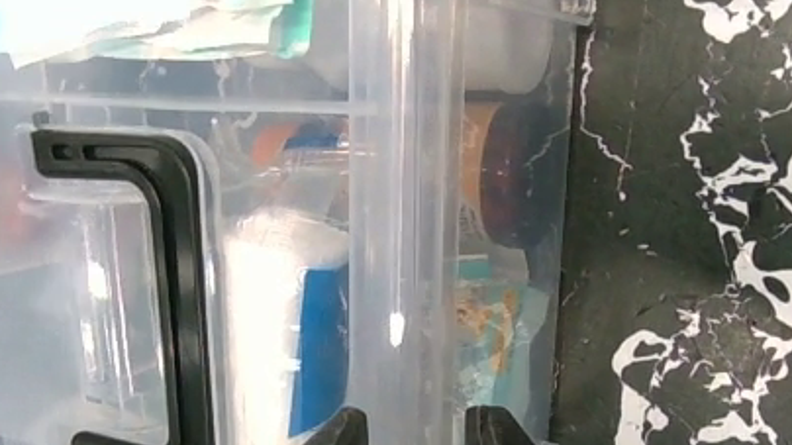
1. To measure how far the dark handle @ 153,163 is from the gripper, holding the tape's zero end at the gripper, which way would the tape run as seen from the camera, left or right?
left
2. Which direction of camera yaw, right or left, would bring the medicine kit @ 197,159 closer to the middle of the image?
left
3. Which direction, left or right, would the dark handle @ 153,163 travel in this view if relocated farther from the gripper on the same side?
left
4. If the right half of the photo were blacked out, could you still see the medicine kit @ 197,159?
yes
